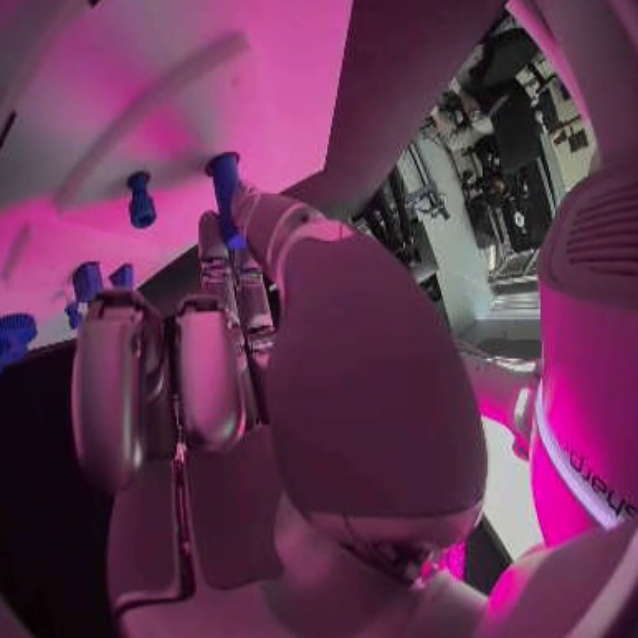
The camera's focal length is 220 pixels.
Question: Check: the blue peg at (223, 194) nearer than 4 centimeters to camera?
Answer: no

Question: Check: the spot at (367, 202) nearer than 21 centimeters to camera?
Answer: no

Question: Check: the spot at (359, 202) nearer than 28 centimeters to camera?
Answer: no

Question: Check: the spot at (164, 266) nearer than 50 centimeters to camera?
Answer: yes

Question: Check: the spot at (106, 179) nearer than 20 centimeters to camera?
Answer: yes

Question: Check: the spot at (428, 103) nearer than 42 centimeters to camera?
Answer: yes

